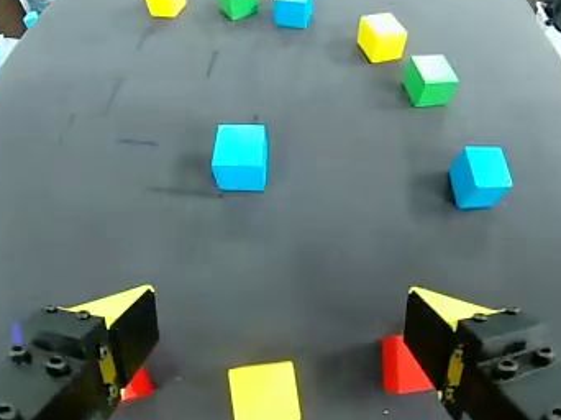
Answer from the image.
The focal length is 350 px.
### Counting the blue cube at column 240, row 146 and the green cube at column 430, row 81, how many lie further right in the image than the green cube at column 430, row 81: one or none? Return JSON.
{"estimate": "none"}

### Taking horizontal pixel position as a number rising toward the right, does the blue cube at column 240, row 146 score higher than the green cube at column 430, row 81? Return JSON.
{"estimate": "no"}

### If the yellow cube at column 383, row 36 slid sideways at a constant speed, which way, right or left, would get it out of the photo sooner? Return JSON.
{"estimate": "right"}

